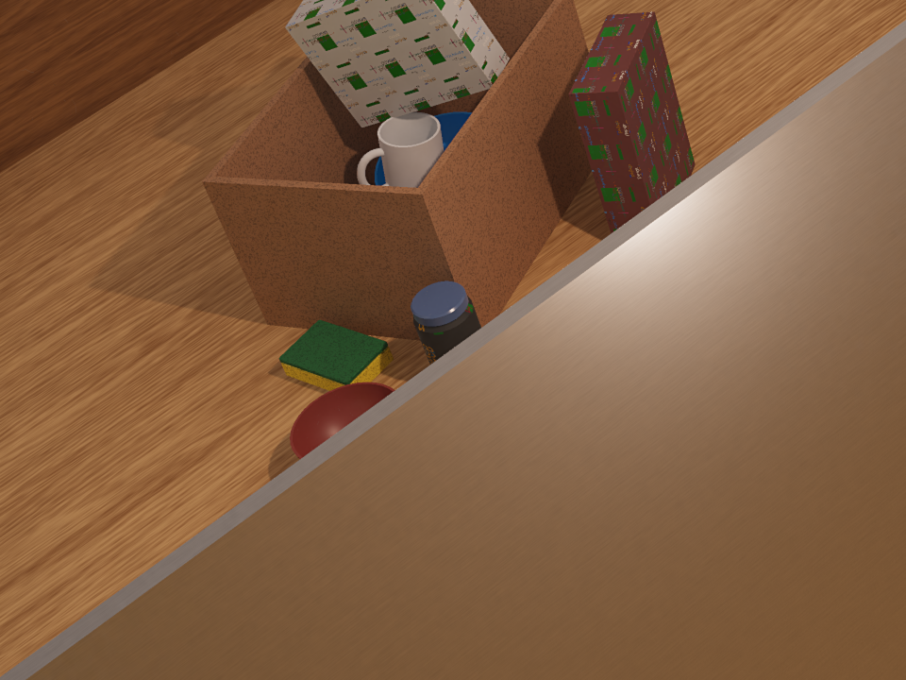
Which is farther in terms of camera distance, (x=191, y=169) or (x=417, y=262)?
(x=191, y=169)

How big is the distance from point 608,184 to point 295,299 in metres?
0.398

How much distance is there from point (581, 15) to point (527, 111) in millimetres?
495

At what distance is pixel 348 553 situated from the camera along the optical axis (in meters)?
1.610

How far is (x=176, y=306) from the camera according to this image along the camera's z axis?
8.177ft

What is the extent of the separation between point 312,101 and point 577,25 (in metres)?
0.337

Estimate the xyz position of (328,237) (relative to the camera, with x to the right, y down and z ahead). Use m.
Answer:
(-0.141, -0.116, 2.237)

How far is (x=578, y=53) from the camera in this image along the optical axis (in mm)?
2395

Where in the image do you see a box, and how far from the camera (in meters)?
[630,117], 2.196 meters

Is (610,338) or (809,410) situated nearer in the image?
(610,338)

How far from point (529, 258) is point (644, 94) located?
0.242m

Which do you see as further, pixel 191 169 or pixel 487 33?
pixel 191 169

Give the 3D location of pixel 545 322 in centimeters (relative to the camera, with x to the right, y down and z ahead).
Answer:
(7.8, -1.5, 164.2)

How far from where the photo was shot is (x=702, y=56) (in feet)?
8.456

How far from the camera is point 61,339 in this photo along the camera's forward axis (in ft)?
8.239

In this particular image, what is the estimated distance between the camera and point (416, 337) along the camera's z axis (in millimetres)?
2290

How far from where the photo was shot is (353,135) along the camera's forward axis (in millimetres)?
2508

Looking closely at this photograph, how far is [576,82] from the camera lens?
86.43 inches
